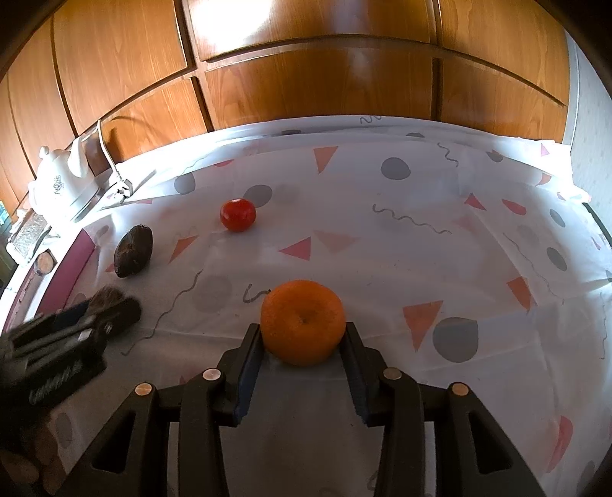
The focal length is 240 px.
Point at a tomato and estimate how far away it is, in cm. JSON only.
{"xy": [238, 215], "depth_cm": 17.8}
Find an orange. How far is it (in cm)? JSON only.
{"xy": [303, 321], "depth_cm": 10.1}
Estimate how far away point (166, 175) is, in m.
0.30
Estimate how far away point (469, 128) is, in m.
0.27
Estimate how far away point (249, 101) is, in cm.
30.5
